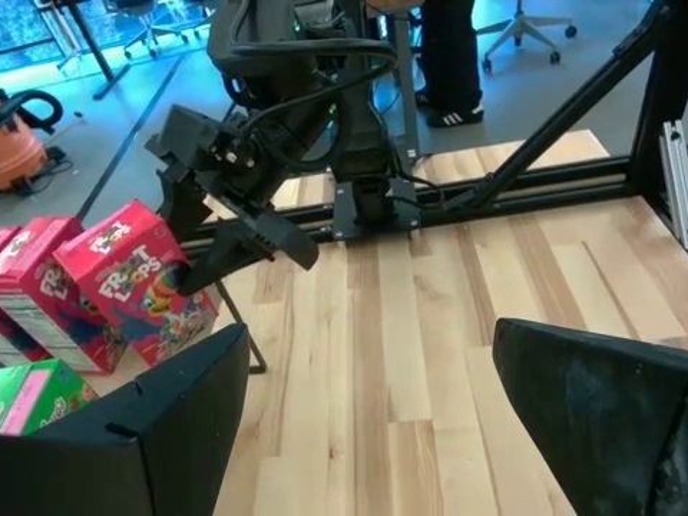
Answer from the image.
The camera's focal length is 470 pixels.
| the shelf green box at (27, 394) horizontal side vs hand | left |
| the red box at (116, 258) left or right of hand | left |
| the red box at (116, 258) depth along approach from fingertips (cm) | 21.7 |
| the shelf green box at (27, 394) up/down from approach axis (gripper frame) (cm) | 9.0 down |
